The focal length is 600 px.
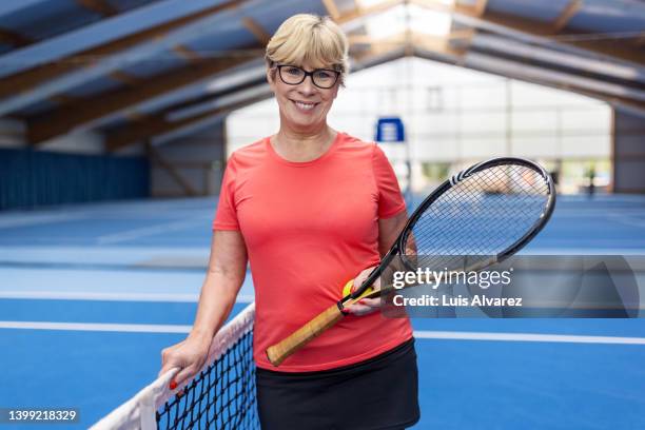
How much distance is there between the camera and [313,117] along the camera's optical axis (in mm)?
1223

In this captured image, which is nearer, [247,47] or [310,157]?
[310,157]

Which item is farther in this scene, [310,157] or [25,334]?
[25,334]

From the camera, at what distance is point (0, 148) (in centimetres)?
1789

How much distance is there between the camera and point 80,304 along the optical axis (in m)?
5.02

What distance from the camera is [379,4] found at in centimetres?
1634

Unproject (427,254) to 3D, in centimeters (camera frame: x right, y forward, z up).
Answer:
(27, 153, -10)

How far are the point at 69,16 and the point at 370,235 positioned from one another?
1207cm

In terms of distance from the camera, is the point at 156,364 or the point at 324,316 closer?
the point at 324,316

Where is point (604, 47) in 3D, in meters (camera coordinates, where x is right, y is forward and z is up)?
(6.82, 14.53, 4.04)

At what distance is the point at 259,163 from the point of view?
4.19 feet

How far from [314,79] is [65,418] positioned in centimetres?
234

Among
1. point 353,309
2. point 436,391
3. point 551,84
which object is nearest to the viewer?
point 353,309

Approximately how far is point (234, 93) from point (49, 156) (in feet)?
22.0

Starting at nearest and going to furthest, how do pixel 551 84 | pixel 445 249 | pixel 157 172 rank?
pixel 445 249, pixel 551 84, pixel 157 172

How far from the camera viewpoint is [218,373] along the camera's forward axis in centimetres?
312

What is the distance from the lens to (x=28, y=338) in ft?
13.1

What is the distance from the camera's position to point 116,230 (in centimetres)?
1135

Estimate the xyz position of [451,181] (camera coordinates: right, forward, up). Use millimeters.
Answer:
(318, 1481, 82)

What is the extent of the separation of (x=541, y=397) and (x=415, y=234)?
184 cm

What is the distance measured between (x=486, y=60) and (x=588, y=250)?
14.0m

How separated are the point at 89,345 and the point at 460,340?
2.38 meters

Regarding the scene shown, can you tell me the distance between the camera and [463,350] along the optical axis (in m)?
3.67
